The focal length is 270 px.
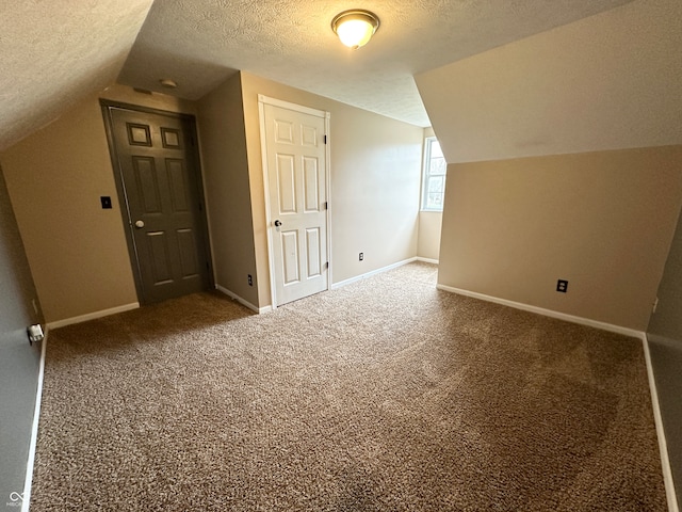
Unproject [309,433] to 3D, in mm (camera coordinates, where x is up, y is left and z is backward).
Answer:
(-901, 160, -1395)

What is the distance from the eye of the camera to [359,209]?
3.59 meters

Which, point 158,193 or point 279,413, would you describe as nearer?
point 279,413

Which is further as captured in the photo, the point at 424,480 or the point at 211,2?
the point at 211,2

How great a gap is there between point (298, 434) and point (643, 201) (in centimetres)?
297

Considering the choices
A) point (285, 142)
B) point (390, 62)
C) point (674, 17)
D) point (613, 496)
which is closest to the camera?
point (613, 496)

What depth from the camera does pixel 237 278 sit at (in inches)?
120

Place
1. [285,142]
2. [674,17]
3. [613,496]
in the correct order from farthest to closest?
[285,142], [674,17], [613,496]

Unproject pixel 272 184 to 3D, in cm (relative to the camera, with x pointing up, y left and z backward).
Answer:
(69, 66, -263)

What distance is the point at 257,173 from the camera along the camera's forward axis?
8.24 ft

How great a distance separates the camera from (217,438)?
137cm

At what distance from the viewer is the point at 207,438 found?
1370 millimetres

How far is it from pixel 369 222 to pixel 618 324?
265 centimetres

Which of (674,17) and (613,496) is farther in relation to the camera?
(674,17)

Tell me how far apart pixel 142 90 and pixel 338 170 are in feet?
6.72

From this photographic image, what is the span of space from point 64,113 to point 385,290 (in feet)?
11.4

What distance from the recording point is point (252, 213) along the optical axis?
256 cm

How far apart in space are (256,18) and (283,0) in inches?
9.7

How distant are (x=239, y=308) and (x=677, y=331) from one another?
10.5 feet

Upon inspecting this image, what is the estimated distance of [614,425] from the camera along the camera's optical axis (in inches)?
55.9

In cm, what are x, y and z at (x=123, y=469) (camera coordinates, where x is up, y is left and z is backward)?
(-94, 96, -121)

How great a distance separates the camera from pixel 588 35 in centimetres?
162

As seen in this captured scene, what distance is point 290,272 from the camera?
2979mm
